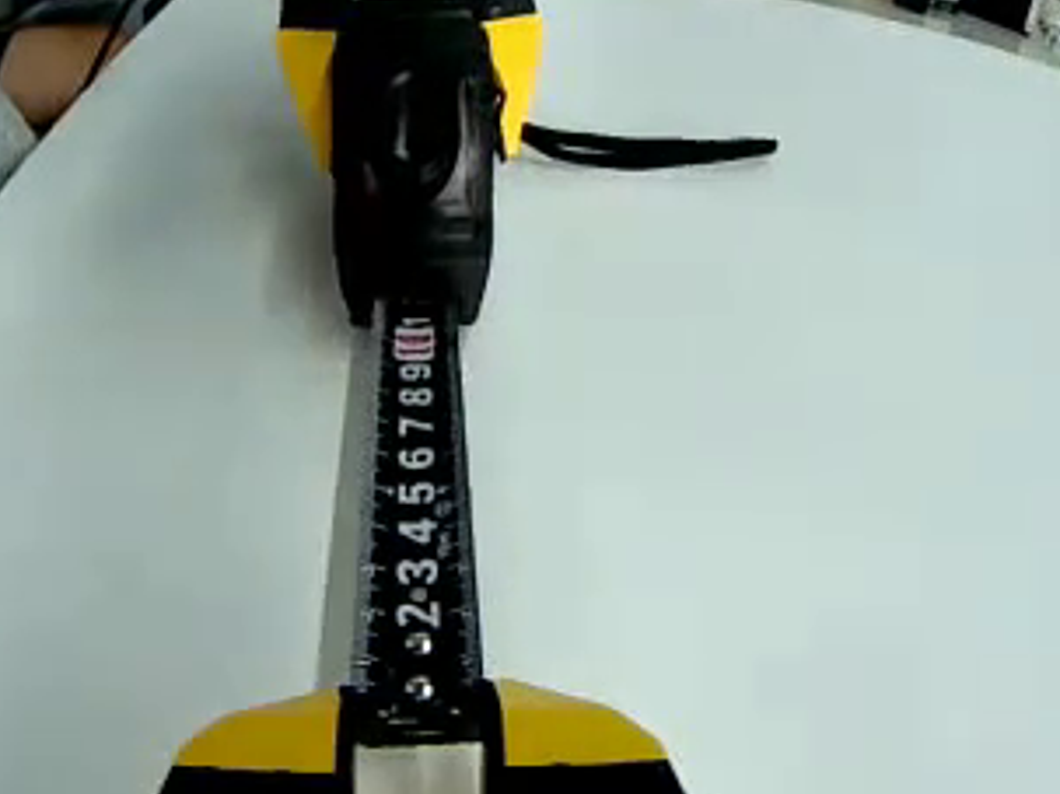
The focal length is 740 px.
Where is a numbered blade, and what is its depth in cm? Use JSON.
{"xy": [421, 578], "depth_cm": 13.7}
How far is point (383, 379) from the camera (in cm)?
18.1
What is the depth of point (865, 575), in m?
0.16
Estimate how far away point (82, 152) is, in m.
0.31
